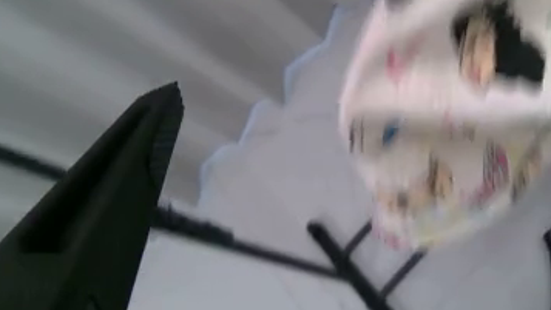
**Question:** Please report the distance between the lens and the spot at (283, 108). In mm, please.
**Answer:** Maybe 1569 mm.

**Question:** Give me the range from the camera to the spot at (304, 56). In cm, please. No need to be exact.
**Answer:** Looks like 158 cm.

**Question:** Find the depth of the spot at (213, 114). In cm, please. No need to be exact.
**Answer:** I'd estimate 154 cm.

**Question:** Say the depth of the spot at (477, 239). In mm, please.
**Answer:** 1078 mm, roughly.

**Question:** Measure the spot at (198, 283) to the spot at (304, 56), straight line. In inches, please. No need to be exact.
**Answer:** About 29 in, straight-line.

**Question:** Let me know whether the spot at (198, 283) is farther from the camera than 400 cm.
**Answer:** Nope

